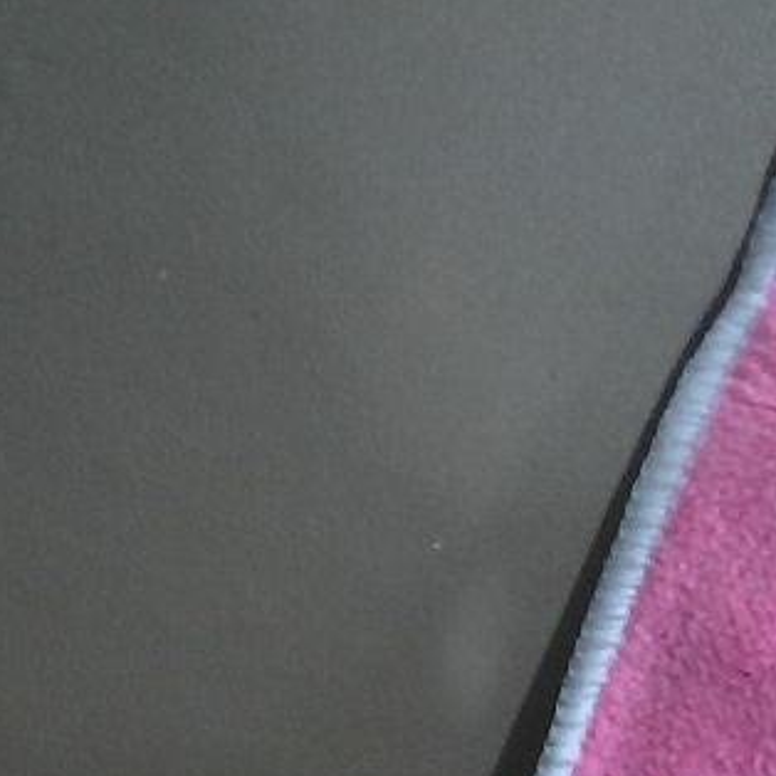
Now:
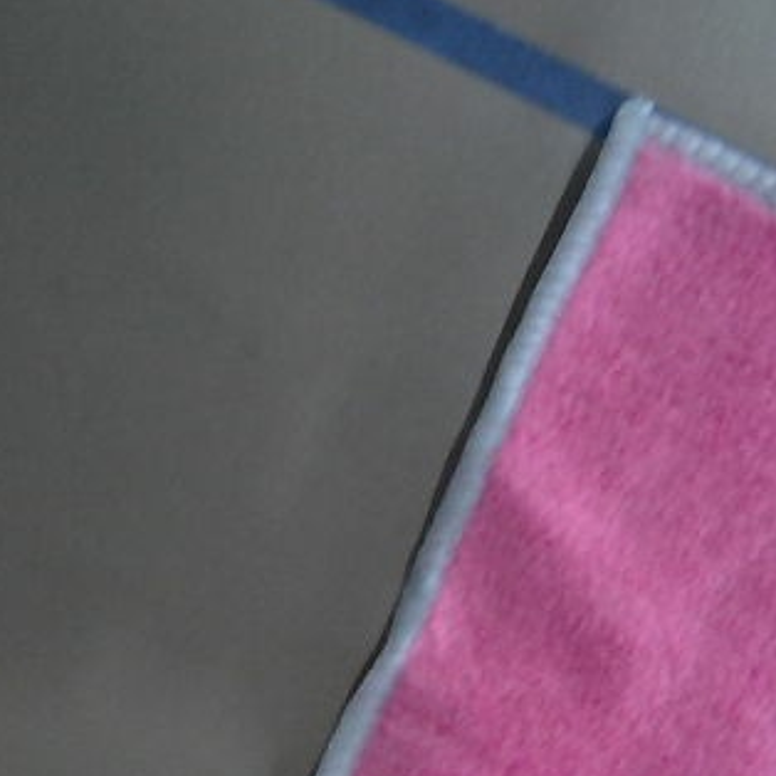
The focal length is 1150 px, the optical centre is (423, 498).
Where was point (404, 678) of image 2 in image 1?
[763, 324]
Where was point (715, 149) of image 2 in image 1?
out of view
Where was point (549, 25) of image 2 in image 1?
out of view
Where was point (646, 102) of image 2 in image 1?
out of view
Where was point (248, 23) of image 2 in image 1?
out of view
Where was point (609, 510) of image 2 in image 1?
out of view
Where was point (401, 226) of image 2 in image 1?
out of view
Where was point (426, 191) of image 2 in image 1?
out of view
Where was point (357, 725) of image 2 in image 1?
[705, 385]
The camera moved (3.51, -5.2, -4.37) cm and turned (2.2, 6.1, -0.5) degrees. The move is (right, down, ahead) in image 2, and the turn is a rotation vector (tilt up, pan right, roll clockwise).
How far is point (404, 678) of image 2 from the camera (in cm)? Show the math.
Same point in image 1: (763, 324)
Lens distortion: small
Without the rotation = (763, 324) rotated by (-2.2, -6.1, 0.5) degrees = (633, 375)
Shift in y = 375 - 678 = -303 px
Pixels from centre = 375 - 498 = -123 px
Depth = (focal length * move down - pixels from centre * move ahead) / shift = (1150 * (-5.2) - (-123) * (-4.37)) / (-303) = (-5980 - 537.51) / (-303) = -6517.51 / (-303) = 21.5 cm
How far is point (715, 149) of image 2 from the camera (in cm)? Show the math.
Same point in image 1: out of view, so can't triangulate
Depth: about 22.1 cm
